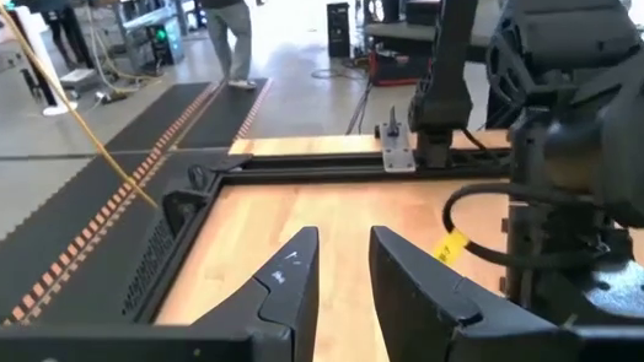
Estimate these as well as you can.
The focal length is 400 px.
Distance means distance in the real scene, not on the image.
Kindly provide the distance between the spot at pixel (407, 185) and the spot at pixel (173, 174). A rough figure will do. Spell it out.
two hundred seven centimetres
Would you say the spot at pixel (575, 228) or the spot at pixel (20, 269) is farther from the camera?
the spot at pixel (20, 269)
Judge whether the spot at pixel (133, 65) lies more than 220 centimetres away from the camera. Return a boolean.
true
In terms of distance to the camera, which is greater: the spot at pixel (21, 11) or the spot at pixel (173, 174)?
the spot at pixel (21, 11)
